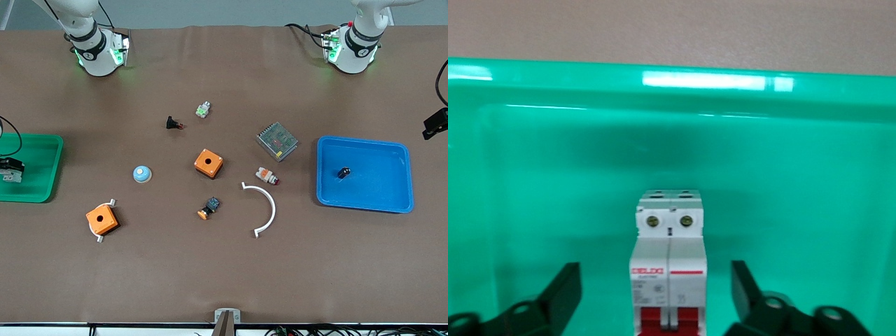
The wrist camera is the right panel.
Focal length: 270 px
How far is it from the fingertips to the breaker located at (668, 273)? (Unit: meters) Format: JSON
=> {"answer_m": 0.042}
